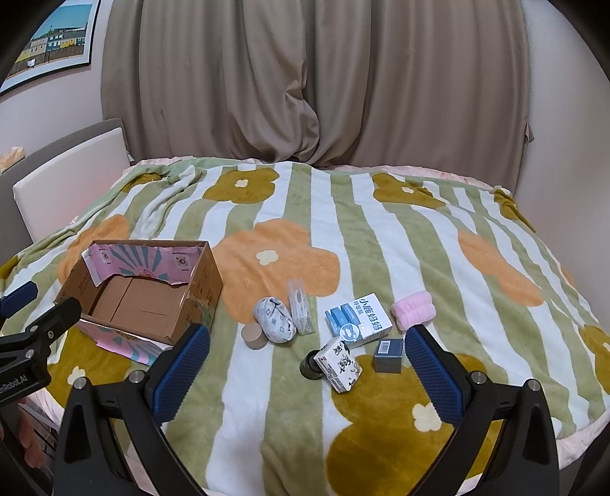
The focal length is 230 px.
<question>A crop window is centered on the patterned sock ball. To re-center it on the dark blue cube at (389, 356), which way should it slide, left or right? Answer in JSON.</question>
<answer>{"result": "right"}</answer>
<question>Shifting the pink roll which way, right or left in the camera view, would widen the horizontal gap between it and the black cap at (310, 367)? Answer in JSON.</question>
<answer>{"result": "right"}</answer>
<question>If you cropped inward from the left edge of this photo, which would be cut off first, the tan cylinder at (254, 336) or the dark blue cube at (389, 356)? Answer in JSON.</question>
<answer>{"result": "the tan cylinder"}</answer>
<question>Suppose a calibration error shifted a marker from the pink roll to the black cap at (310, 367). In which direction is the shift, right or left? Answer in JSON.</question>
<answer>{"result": "left"}</answer>
